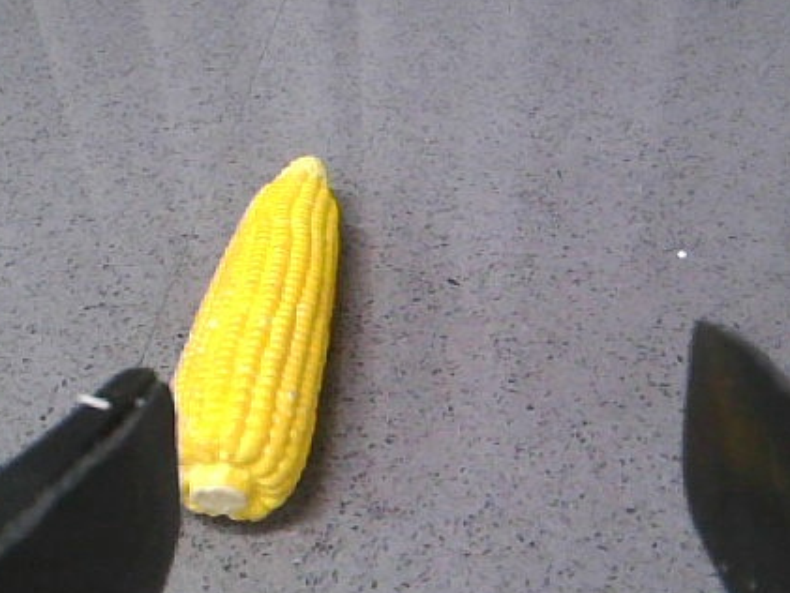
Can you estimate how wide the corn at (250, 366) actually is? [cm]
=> Approximately 4.8 cm
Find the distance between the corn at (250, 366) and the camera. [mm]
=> Approximately 308 mm
